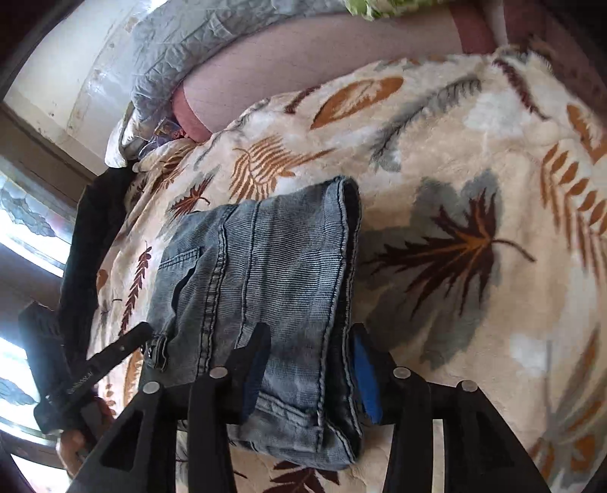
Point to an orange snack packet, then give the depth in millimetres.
not visible

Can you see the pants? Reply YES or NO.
YES

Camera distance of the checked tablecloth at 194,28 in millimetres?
not in frame

